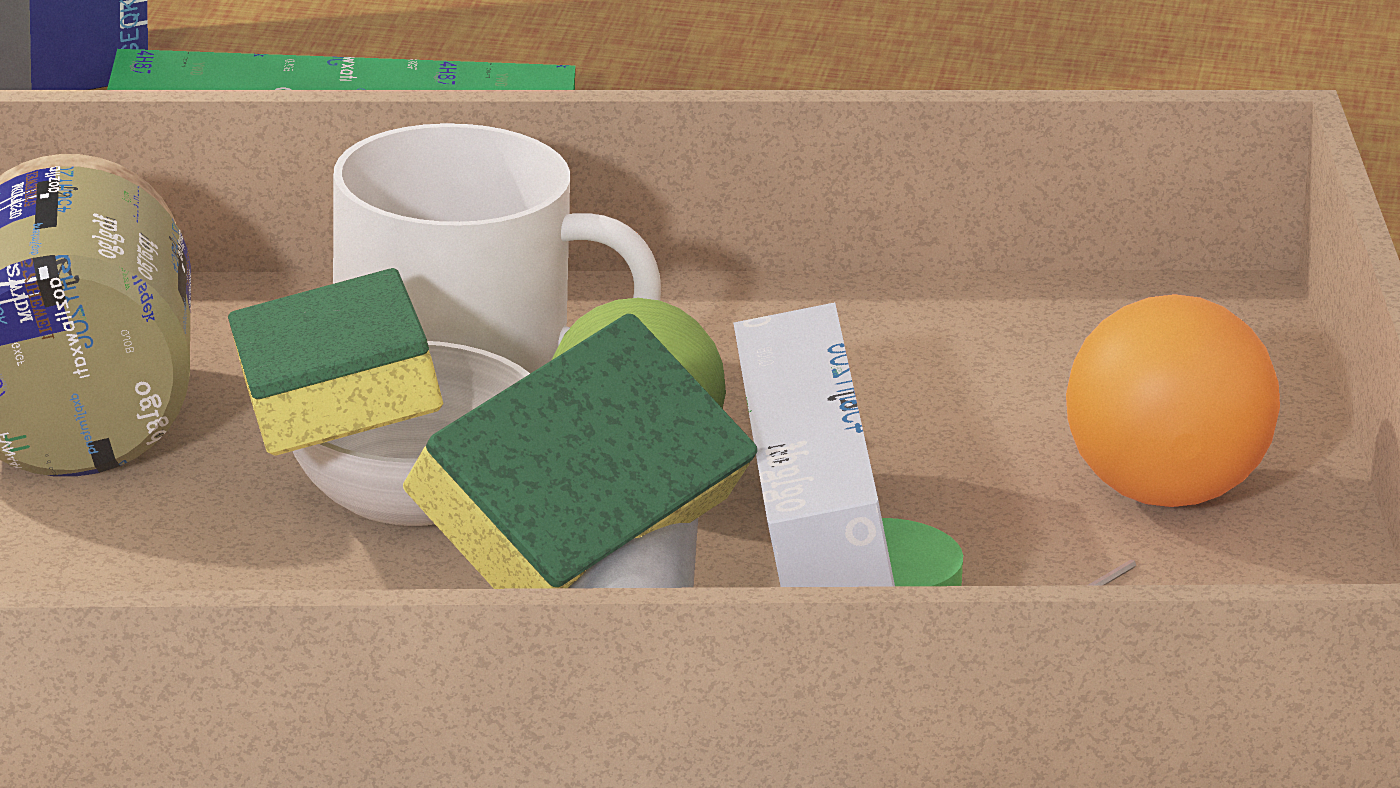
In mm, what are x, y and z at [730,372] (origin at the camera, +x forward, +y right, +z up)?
(2336, 11, 8)

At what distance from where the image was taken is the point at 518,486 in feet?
6.818

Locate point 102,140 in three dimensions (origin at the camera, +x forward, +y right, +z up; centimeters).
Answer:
(236.9, -22.7, 9.6)

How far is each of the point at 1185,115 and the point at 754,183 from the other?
0.549ft

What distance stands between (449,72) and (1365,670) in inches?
23.99

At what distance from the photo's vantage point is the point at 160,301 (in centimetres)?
221.6

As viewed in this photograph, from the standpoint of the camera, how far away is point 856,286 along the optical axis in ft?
7.884

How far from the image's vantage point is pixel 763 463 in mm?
2120

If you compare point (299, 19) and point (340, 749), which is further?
point (299, 19)

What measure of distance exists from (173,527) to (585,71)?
43.0 centimetres

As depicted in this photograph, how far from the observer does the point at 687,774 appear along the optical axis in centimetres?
206.1

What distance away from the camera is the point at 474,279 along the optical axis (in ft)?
7.430

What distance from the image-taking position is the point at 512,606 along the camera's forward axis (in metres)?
2.027

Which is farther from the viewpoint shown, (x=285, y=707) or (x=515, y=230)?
(x=515, y=230)

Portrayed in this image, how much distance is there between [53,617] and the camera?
2.018 meters

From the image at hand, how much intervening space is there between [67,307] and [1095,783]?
0.413m

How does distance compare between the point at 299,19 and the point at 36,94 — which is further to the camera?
the point at 299,19
